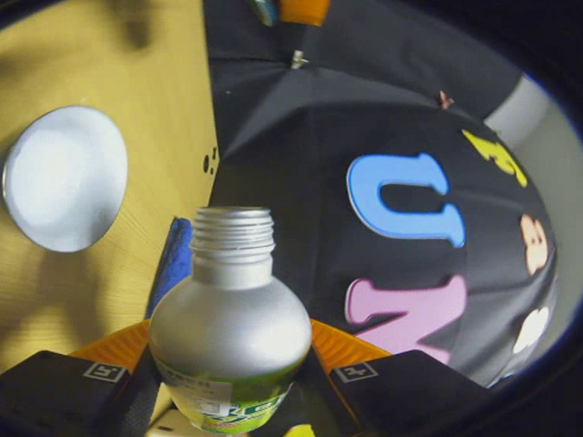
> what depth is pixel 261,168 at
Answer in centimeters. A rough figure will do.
57 cm
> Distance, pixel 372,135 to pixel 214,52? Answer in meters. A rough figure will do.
0.53 m
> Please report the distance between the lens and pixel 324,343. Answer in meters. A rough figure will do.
0.10 m
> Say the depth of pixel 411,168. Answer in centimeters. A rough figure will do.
60 cm
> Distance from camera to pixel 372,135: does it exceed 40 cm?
Yes
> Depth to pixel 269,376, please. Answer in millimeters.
73 mm
